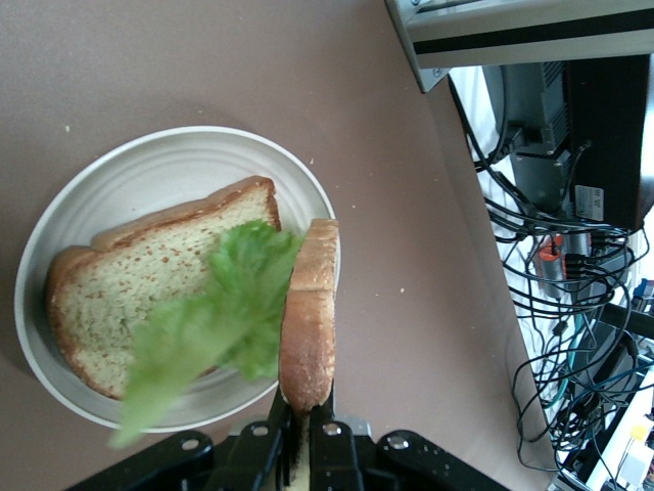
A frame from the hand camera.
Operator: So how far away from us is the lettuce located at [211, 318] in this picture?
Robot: About 224 millimeters.
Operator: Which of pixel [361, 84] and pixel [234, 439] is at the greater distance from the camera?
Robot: Pixel [361, 84].
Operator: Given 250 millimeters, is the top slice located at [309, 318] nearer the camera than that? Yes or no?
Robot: Yes.
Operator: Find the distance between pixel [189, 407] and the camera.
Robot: About 270 millimeters.
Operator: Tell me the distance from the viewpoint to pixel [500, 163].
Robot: About 456 millimeters.
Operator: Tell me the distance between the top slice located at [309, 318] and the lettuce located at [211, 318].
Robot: About 109 millimeters.
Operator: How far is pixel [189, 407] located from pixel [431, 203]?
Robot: About 279 millimeters.
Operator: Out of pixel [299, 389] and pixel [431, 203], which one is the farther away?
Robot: Pixel [431, 203].
